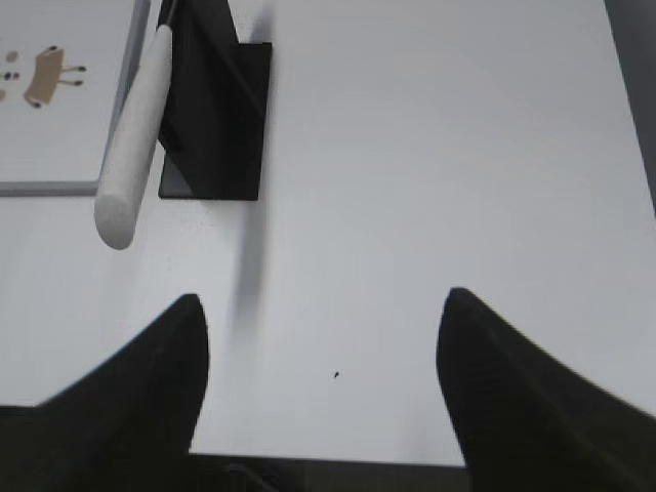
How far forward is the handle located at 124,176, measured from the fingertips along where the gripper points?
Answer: 13.0 cm
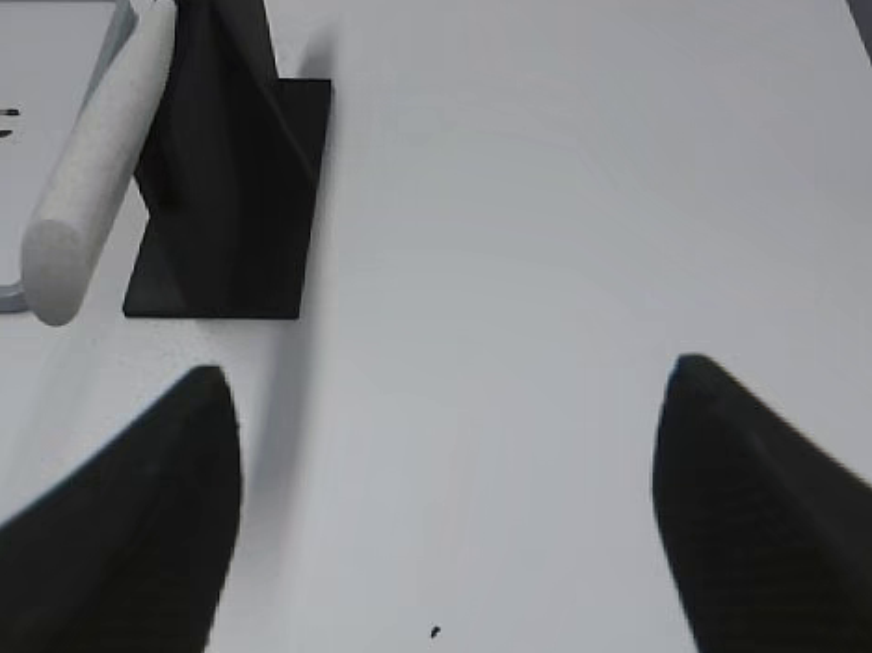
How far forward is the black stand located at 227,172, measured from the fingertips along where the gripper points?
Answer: 27.6 cm
